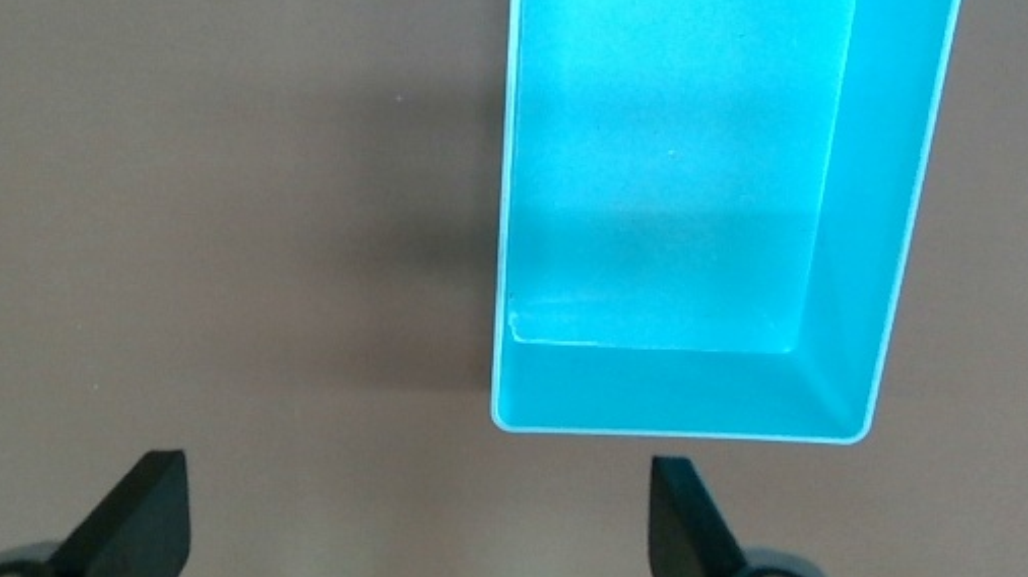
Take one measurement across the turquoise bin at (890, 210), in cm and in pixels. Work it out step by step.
Real span ~ 26.0 cm
Edges: (504, 162), (924, 182)
Apparent span = sqrt((924 - 504)**2 + (182 - 162)**2) = 420 px
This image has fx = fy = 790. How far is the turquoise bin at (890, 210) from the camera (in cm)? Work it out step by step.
Distance = focal length * real span / apparent span = 790 * 26.0 / 420 = 48.9 cm
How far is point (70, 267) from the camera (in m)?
0.58
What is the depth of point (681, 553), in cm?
12.5
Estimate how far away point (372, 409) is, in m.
0.61
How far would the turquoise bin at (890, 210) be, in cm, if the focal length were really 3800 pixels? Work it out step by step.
Distance = focal length * real span / apparent span = 3800 * 26.0 / 420 = 235.2 cm
